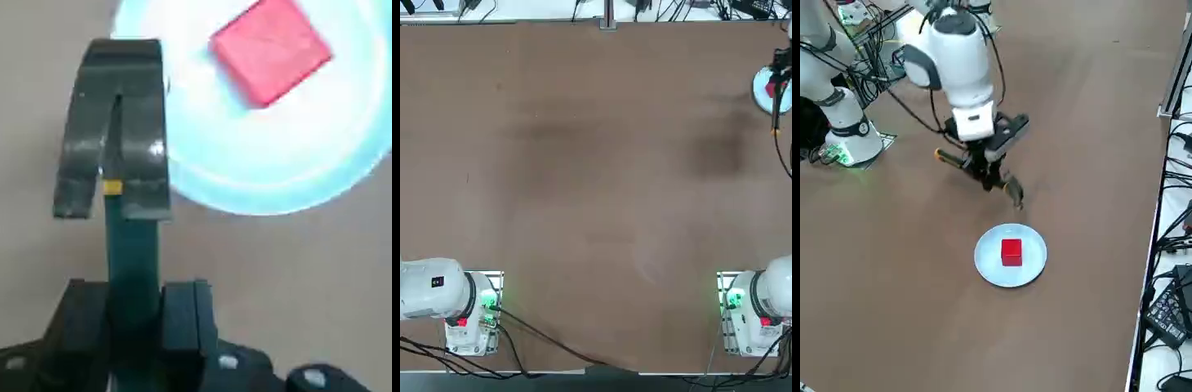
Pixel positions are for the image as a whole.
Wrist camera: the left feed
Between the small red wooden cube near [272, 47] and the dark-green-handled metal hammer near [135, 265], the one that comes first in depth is the dark-green-handled metal hammer.
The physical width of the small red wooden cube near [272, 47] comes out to 51 millimeters.
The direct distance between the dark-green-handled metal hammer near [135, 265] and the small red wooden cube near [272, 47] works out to 181 millimeters.
